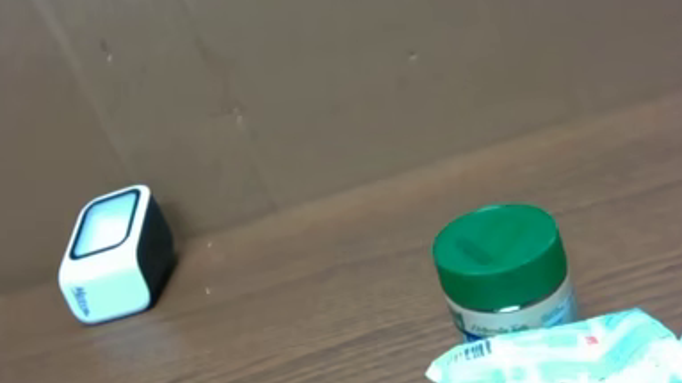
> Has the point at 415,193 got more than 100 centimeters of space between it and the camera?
no
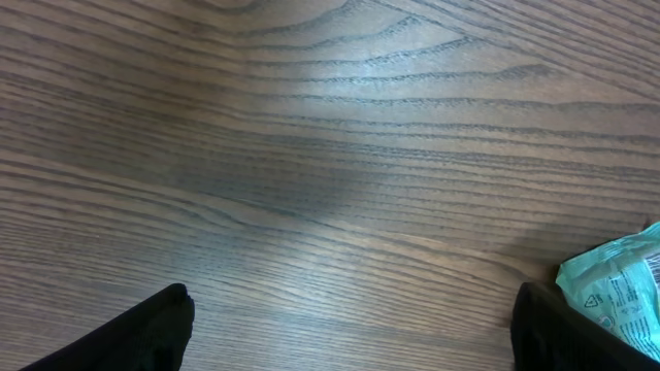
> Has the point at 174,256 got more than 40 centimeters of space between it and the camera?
no
